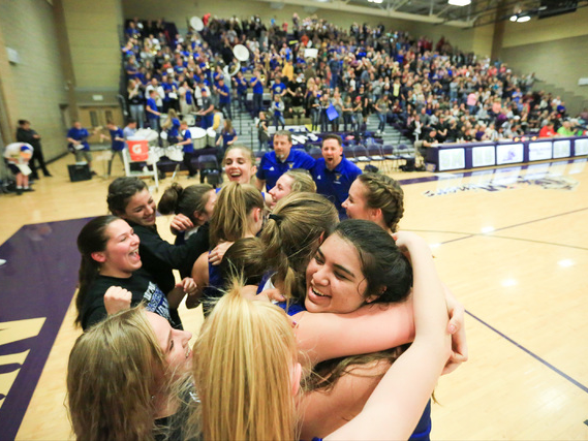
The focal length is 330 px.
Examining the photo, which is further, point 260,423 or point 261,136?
point 261,136

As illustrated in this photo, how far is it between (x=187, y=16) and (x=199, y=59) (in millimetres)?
7136

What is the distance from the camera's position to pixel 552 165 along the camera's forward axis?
38.6 ft

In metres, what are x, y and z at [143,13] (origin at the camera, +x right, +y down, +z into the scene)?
(-8.32, -11.41, 18.40)

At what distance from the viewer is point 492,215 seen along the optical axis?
648 centimetres

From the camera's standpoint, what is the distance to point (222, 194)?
1.93 m

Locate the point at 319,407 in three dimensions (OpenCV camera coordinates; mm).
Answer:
(75, 535, 942)

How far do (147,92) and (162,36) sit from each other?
6085 mm

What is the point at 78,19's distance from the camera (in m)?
15.5

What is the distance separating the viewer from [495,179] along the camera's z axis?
31.6ft

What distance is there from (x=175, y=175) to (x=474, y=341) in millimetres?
8905

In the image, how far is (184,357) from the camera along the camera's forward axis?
45.3 inches

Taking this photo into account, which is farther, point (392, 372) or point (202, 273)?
point (202, 273)

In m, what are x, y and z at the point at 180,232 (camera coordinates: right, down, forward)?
(-0.85, 0.09, 2.48)

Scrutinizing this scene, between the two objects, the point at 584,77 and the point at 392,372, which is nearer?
the point at 392,372

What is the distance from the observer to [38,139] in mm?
9927

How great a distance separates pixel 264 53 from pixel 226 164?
14783mm

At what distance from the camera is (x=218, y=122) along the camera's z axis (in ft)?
35.2

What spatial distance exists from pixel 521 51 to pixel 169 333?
3054 centimetres

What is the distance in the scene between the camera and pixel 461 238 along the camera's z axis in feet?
17.6

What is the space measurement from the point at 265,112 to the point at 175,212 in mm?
11987

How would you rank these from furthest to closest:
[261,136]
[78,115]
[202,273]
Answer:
[78,115], [261,136], [202,273]

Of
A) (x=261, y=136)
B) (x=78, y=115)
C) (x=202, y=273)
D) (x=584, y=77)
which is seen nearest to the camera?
(x=202, y=273)
